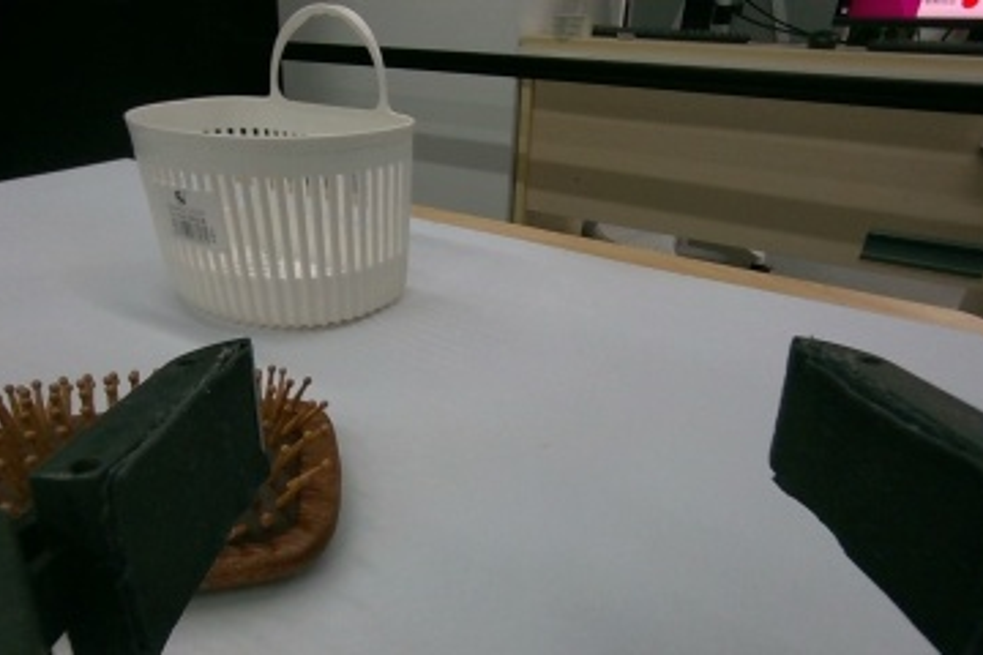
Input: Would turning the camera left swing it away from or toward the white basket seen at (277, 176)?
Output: toward
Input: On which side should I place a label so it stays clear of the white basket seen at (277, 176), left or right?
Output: right
